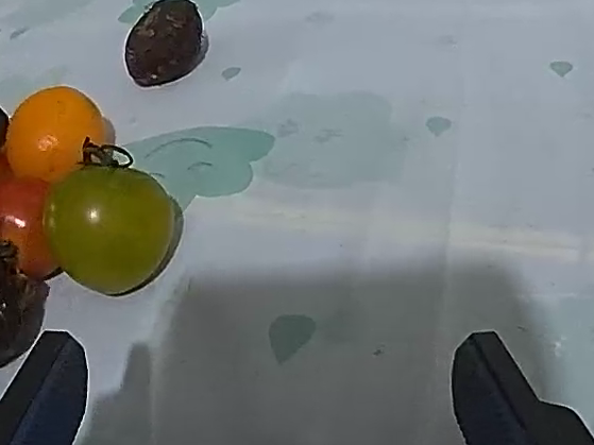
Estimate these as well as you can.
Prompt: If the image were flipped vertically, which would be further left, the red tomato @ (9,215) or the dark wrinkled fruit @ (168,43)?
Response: The red tomato

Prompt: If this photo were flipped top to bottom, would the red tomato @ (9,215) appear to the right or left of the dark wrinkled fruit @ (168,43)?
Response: Left

